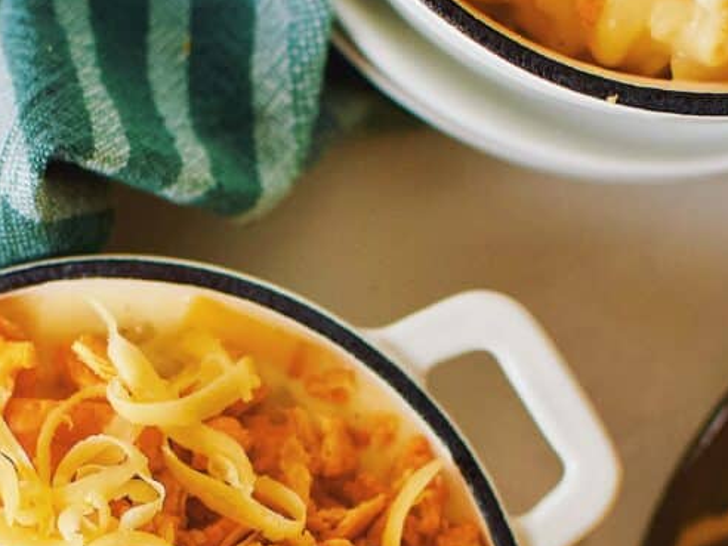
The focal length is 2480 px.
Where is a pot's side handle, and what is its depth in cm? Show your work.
Location: (537, 398)
Opposite edges: (449, 298), (602, 518)
Span in pixels = √((602 − 449)² + (518 − 298)²) = 268 px
Real span ≈ 4.0 cm
Depth = focal length × real span / span in pixels = 2480 × 4.0 / 268 = 37.0 cm
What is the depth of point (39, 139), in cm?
38.5
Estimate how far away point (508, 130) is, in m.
0.39
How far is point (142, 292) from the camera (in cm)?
37.0
